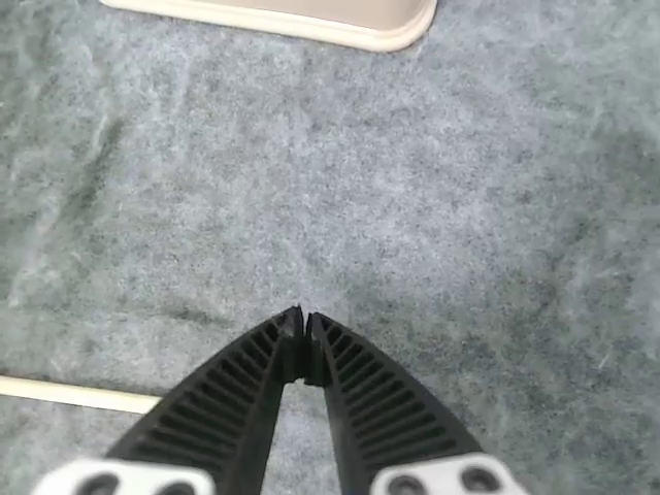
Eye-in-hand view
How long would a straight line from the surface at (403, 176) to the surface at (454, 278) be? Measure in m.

roughly 0.040 metres

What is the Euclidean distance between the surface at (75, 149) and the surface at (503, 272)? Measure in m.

roughly 0.162 metres

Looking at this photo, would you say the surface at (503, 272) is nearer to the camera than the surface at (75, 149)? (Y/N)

Y

